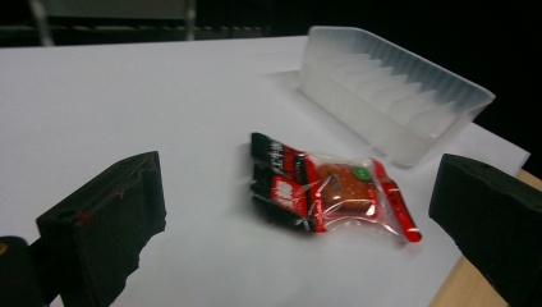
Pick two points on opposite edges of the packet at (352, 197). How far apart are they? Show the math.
True span ≈ 14.8 cm
Edges: (254, 175), (407, 210)
Apparent span = √((407 − 254)² + (210 − 175)²) = 157 px
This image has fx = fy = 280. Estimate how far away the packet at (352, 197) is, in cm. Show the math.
Distance from the camera = focal length × true span ÷ apparent span = 280 × 14.8 ÷ 157 = 26.4 cm
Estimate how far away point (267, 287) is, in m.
0.195
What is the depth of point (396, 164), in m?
0.346
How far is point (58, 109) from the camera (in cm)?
28.4
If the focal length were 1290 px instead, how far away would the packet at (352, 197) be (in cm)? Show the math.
Distance from the camera = focal length × true span ÷ apparent span = 1290 × 14.8 ÷ 157 = 121.6 cm
